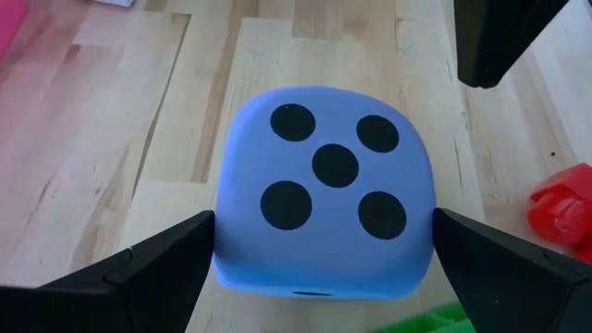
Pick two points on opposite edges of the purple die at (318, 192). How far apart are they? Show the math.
Physical size ≈ 7.7 cm
Edge pixels: (218, 187), (435, 198)
Size in pixels = sqrt((435 - 218)^2 + (198 - 187)^2) = 217 px
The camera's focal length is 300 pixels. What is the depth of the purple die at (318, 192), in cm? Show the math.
Distance = focal length * physical size / size in pixels = 300 * 7.7 / 217 = 10.6 cm
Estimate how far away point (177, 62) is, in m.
0.23
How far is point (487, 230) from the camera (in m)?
0.09
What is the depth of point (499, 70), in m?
0.11
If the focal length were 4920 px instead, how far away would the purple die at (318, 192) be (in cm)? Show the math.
Distance = focal length * physical size / size in pixels = 4920 * 7.7 / 217 = 174.6 cm
